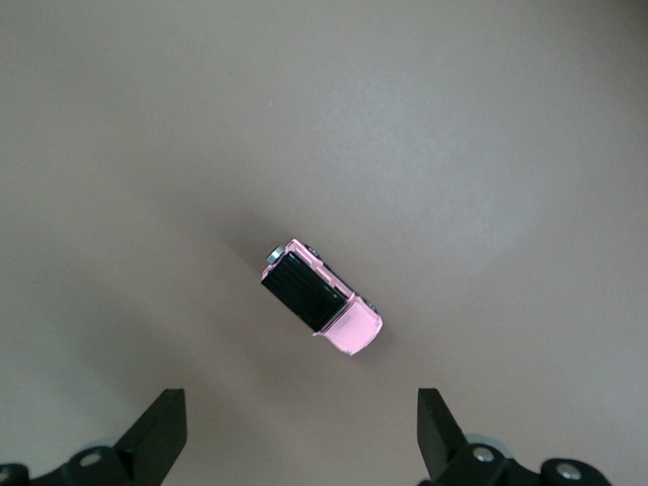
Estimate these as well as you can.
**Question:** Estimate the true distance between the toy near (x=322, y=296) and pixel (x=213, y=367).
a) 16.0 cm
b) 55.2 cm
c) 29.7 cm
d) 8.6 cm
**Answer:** a) 16.0 cm

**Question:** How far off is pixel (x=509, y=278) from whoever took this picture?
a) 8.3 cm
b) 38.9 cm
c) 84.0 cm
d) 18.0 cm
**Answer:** b) 38.9 cm

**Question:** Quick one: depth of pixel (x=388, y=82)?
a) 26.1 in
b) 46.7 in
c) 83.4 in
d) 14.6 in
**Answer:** d) 14.6 in

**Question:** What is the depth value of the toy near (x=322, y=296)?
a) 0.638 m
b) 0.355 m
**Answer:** b) 0.355 m

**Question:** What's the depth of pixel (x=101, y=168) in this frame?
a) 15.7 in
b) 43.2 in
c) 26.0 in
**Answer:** a) 15.7 in

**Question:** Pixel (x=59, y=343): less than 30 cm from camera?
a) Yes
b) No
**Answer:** b) No

